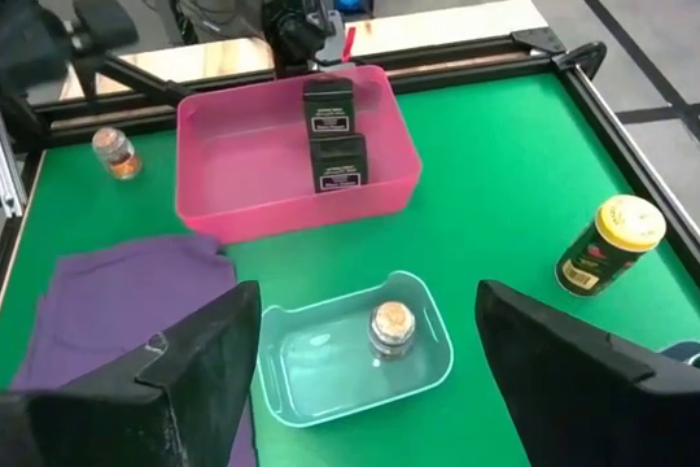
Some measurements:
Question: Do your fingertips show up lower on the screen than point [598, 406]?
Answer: no

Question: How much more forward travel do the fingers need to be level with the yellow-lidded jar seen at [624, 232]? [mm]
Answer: 220

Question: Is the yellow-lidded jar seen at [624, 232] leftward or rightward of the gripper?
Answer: right

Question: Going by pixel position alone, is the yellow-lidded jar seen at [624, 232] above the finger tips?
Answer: yes

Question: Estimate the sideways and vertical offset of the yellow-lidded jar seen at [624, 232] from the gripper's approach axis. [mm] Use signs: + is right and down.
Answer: [219, 64]

